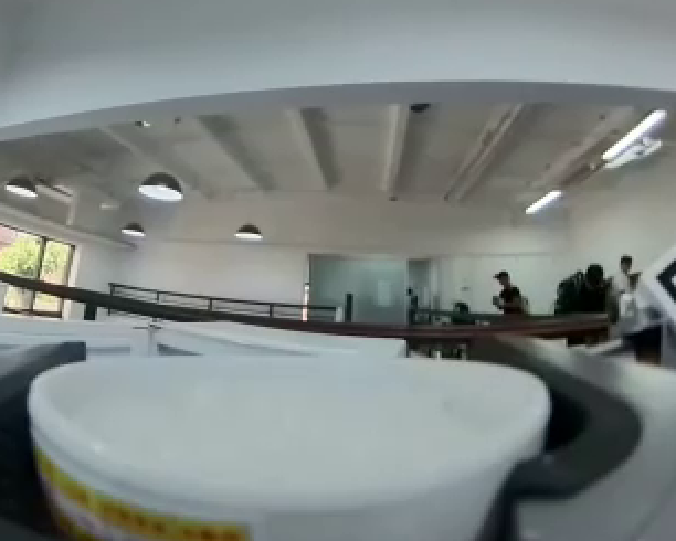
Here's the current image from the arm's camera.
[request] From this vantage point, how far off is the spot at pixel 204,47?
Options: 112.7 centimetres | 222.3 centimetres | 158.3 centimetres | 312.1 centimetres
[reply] 158.3 centimetres
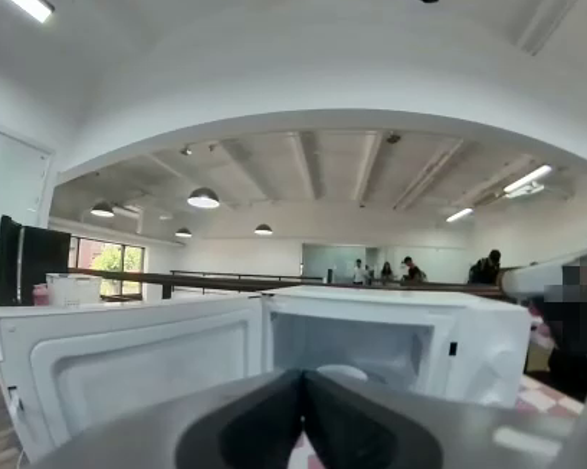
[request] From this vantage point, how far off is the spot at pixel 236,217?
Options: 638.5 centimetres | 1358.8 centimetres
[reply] 638.5 centimetres
